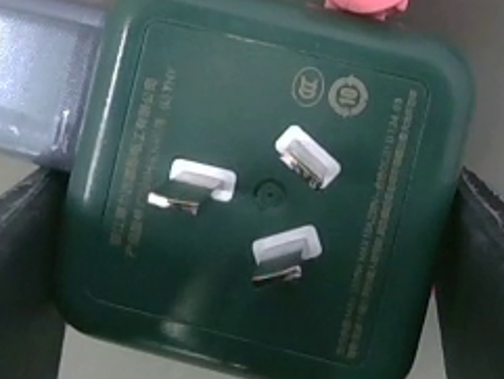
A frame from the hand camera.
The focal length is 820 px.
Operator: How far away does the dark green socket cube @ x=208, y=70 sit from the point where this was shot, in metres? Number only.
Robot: 0.118
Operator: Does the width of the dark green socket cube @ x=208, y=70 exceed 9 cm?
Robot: no
